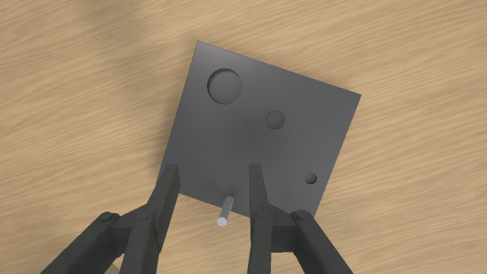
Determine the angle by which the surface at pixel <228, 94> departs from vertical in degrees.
90
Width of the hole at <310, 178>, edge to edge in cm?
1.2
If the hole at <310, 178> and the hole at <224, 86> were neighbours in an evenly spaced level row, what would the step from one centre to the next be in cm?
12.0
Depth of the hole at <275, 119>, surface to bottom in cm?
0.5
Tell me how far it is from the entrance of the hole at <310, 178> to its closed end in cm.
0.5
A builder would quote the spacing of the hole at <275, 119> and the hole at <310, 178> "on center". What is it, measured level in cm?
6.6
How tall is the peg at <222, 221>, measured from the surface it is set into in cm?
5.2
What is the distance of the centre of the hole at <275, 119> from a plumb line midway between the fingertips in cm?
3.9
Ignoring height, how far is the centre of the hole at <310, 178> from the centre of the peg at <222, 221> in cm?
8.2
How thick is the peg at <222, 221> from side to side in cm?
0.8
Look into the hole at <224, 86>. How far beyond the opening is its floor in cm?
0.8
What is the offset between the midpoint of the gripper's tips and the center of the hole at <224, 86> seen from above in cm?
5.0
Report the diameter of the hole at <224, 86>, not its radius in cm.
3.4
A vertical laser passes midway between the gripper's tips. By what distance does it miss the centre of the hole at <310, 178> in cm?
8.0
